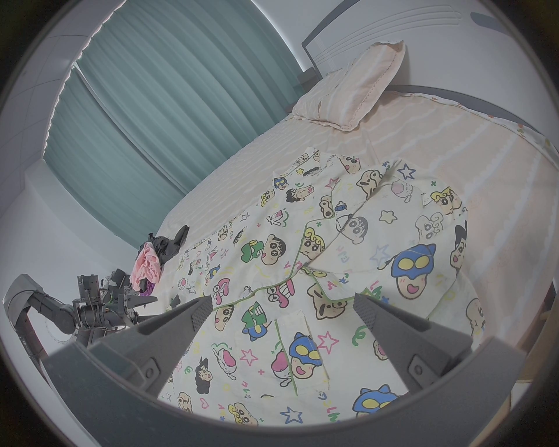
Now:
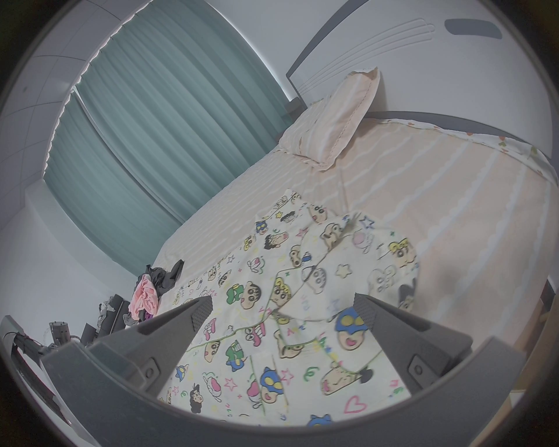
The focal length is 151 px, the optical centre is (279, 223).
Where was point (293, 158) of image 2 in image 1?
[309, 123]
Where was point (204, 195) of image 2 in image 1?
[210, 166]
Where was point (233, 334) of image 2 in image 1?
[252, 295]
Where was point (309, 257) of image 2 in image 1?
[344, 207]
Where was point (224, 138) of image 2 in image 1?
[232, 106]
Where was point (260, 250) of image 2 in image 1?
[281, 204]
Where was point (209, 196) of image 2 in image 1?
[215, 166]
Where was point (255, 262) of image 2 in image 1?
[276, 215]
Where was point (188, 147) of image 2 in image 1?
[194, 116]
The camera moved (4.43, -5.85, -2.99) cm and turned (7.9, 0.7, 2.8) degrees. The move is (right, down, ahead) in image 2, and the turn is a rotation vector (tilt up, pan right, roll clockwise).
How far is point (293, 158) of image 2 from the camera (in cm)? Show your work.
In image 1: (309, 123)
Lens distortion: too large to triangulate
Estimated depth ≈ 68.9 cm
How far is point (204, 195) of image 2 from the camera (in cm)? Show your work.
In image 1: (210, 166)
Lens distortion: too large to triangulate
Estimated depth ≈ 153.6 cm
